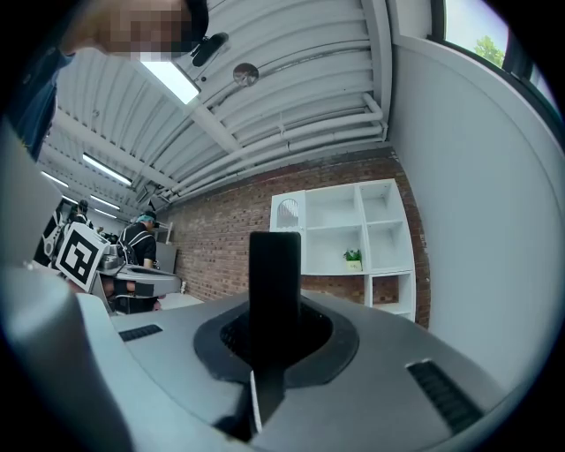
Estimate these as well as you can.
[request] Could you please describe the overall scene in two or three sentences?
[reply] This is a wide-angle view of an indoor workspace with a brick wall, a white ceiling with exposed pipes and long lights, and a white shelving unit holding a potted plant. On the left, people are near some equipment and a panel with a black-and-white square marker. A grey surface with a dark upright piece fills the foreground, and part of a person with a pixelated face is at the top left.
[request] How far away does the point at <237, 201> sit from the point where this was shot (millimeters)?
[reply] 1828 mm.
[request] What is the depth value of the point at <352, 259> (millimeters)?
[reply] 904 mm.
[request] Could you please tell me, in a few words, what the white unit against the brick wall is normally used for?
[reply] Storing and displaying items
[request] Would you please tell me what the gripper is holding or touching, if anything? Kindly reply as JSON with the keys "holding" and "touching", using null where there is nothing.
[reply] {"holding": null, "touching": null}
